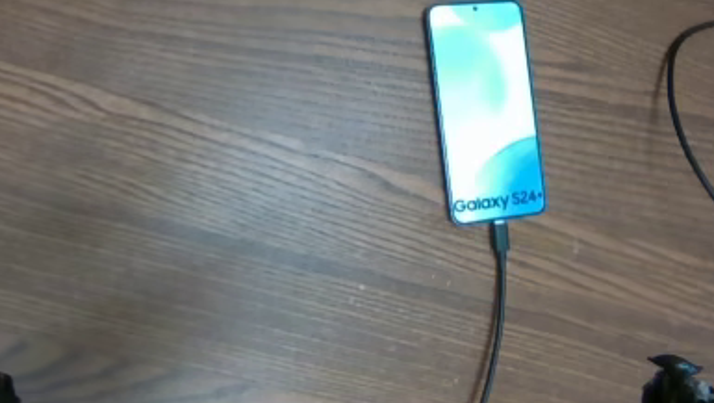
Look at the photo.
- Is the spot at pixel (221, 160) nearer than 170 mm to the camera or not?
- No.
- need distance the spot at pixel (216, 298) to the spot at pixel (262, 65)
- 156 mm.
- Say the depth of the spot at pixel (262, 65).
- 399 mm.
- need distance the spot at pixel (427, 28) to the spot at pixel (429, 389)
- 254 mm.
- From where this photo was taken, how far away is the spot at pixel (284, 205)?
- 403 mm.
